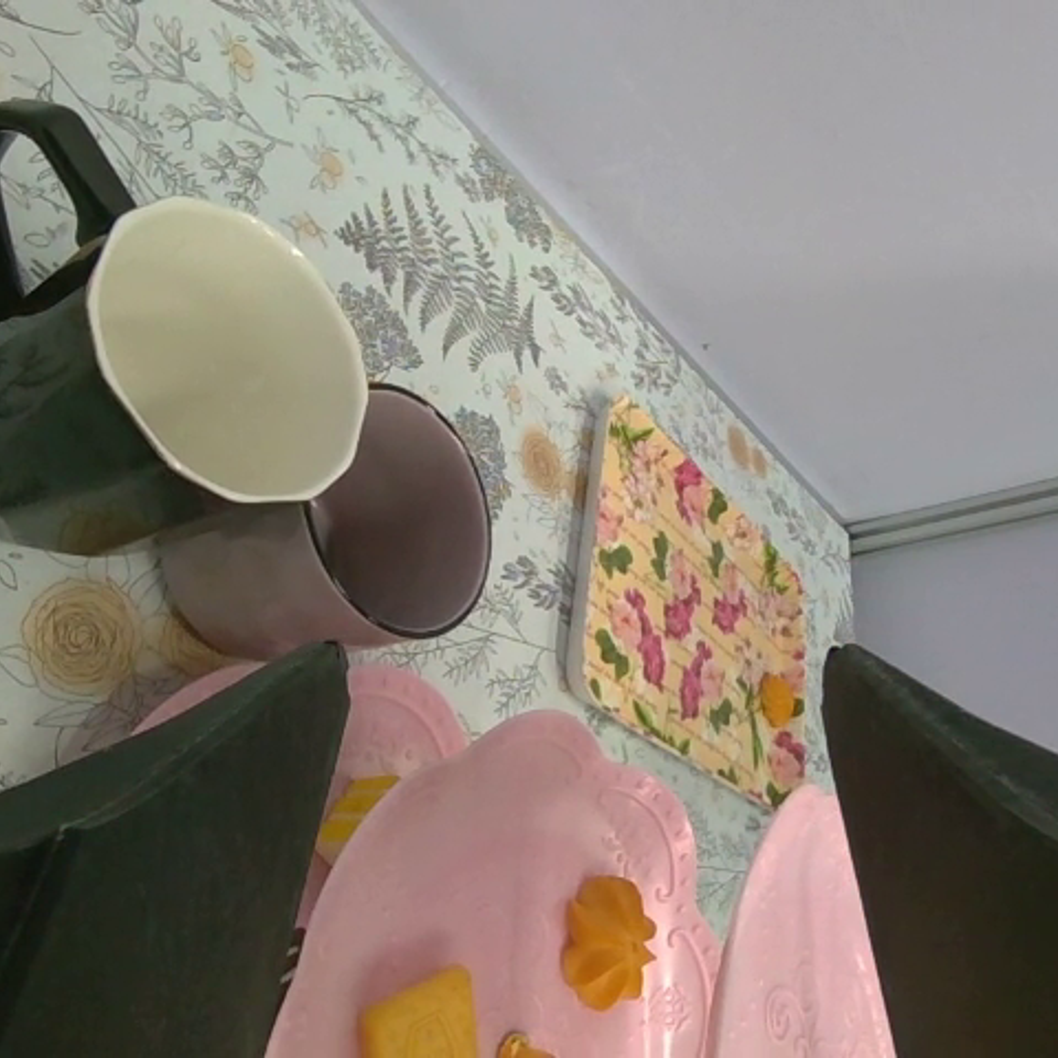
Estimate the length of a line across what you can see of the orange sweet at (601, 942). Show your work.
True size ~ 2.7 cm
Endpoints: (568, 939), (647, 948)
Size in the image = sqrt((647 - 568)**2 + (948 - 939)**2) = 80 px
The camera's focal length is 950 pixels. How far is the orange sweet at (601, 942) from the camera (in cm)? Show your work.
Distance from the camera = focal length * true size / size in the image = 950 * 2.7 / 80 = 32.1 cm
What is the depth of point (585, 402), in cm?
60.8
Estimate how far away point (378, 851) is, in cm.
24.7
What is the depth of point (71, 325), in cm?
21.9
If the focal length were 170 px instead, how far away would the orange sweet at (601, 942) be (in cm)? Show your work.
Distance from the camera = focal length * true size / size in the image = 170 * 2.7 / 80 = 5.7 cm
